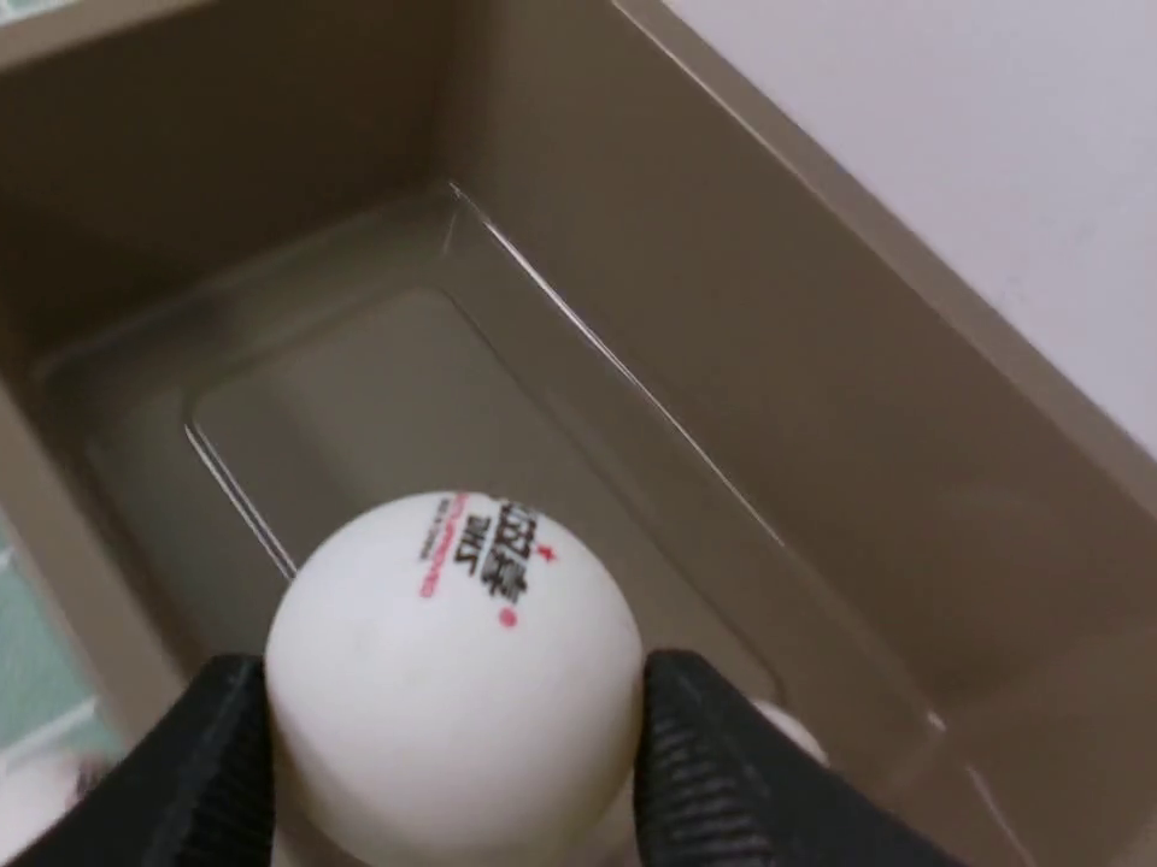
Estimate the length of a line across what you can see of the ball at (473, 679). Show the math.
True span ≈ 3.7 cm
Opposite edges: (266, 679), (640, 679)
Apparent span = 640 - 266 = 374 px
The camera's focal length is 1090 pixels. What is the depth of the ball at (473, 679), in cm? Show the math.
Depth = focal length × true span / apparent span = 1090 × 3.7 / 374 = 10.8 cm
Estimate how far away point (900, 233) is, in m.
0.278
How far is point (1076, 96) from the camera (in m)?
0.244
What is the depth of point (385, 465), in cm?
32.4
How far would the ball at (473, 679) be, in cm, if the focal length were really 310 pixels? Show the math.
Depth = focal length × true span / apparent span = 310 × 3.7 / 374 = 3.1 cm
